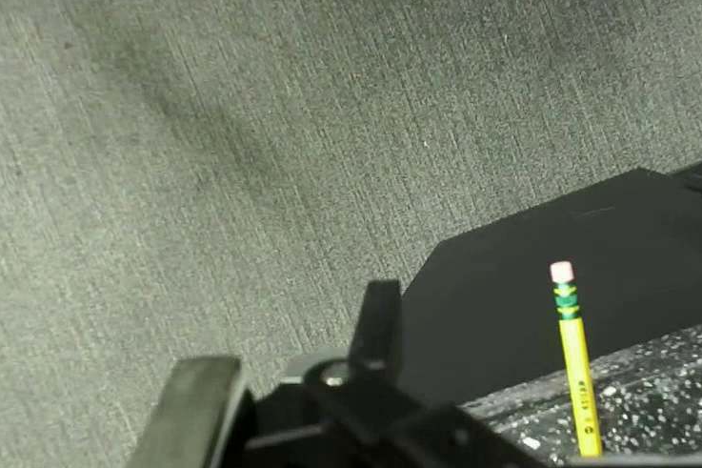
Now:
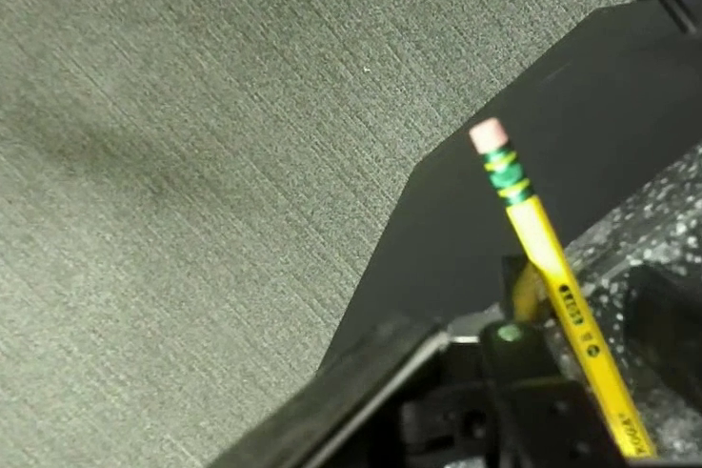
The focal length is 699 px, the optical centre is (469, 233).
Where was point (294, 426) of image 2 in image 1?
on the gripper
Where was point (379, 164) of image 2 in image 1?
[406, 228]
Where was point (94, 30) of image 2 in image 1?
[208, 27]
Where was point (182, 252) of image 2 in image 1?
[202, 241]
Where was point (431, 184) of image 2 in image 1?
[457, 265]
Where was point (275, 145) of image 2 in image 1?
[323, 179]
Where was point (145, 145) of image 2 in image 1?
[209, 138]
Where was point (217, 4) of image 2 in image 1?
[321, 45]
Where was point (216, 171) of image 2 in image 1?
[262, 182]
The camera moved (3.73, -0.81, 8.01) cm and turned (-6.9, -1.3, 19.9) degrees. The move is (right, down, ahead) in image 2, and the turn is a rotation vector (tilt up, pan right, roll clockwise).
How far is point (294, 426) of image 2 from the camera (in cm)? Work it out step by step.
In image 1: it moves with the camera, so can't triangulate
Depth ≈ 9.6 cm
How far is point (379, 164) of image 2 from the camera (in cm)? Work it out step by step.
In image 1: (406, 228)
Lens distortion: small
Corrected for the turn = (406, 228) rotated by (6.9, 1.3, -19.9) degrees = (409, 164)
Disparity in x = 409 - 379 = 30 px
Pixels from centre = 409 - 469 = -60 px
Depth = (focal length · move right - pixels from centre · move ahead) / disparity = (699 · 3.73 - (-60) · 8.01) / 30 = (2607.27 - (-480.6)) / 30 = 3087.87 / 30 = 102.9 cm
